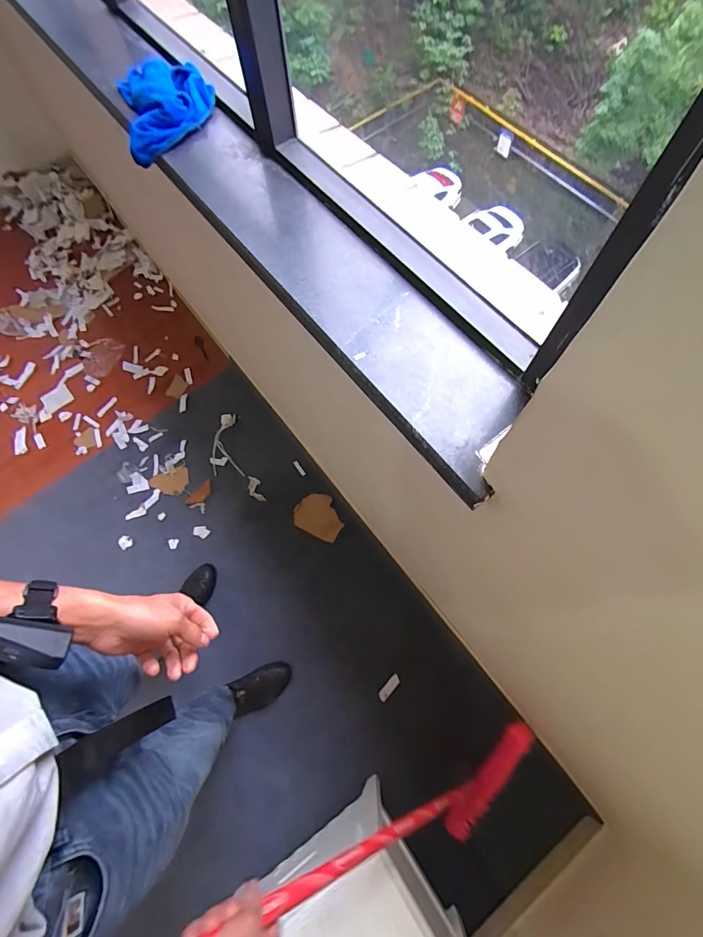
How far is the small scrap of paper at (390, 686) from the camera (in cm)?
123.7
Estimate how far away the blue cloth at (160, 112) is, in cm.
70.6
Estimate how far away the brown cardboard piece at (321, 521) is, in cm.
145.1
